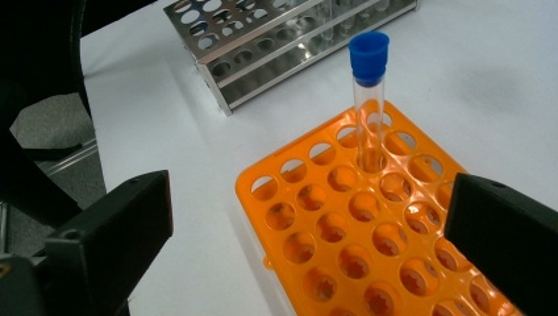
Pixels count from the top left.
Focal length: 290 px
How much farther off is point <212, 188> than point <440, 182> (millimeters)? Roughly is fine.
Approx. 88 mm.

What is the distance between the camera and point <323, 84> (millimeters)? Roughly is fine.
Approx. 288 mm.

What is the direct line distance between point <323, 84> and point <252, 278> (millimeters)? Roughly is fine.
Approx. 191 mm.

Is point <221, 15> more distant from the camera than 500 mm?
No.

Can you tell how far point <467, 150> is from the camera (millimeters)? Roughly is fine.
Approx. 222 mm.

Depth of point <252, 278> from the viewer (millimeters)? Roughly is fine.
Approx. 208 mm.

If I'm looking through this camera, how far away is point <515, 286> (millimeters)? Roughly is fine.
Approx. 68 mm.

I'm wondering how far point <440, 182> is from point <221, 15>. In millimeters, please. Roughly is fine.
Approx. 224 mm.

